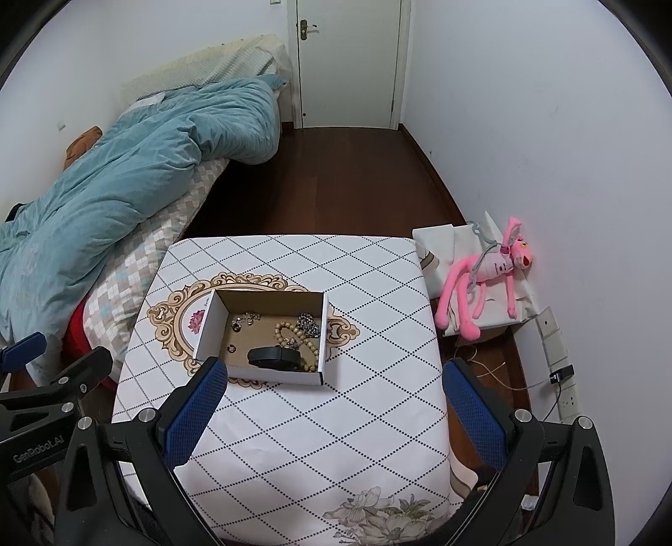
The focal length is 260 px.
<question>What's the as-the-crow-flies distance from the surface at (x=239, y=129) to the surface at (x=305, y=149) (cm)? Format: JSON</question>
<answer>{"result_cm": 99.7}</answer>
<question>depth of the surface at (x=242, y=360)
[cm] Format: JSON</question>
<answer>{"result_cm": 37.4}</answer>
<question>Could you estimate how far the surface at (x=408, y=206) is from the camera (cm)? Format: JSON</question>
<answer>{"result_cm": 130.9}</answer>
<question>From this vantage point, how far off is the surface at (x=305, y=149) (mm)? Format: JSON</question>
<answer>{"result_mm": 1691}</answer>
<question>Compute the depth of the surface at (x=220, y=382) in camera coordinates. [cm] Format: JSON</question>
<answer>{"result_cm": 9.8}</answer>
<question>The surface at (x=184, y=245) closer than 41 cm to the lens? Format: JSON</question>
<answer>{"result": false}</answer>
